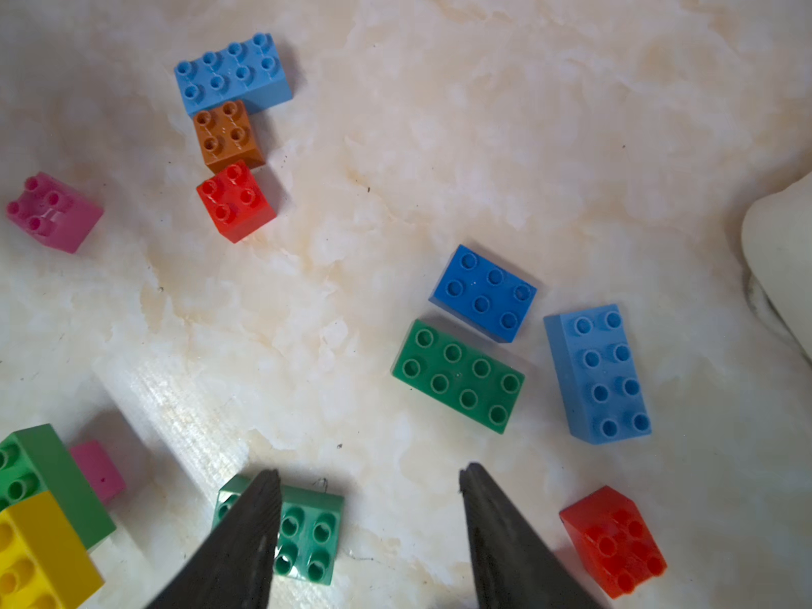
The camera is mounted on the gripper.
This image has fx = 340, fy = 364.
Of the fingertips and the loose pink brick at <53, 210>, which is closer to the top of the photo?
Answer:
the loose pink brick at <53, 210>
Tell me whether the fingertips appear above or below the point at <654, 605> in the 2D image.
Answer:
above
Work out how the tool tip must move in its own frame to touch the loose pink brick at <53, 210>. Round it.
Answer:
19 cm to the left / 4 cm up / 14 cm forward
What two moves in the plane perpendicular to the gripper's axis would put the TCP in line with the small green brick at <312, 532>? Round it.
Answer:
3 cm to the left / 9 cm down
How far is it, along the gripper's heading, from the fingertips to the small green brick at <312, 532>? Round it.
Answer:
4 cm
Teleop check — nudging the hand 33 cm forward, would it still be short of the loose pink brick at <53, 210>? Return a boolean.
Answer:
false
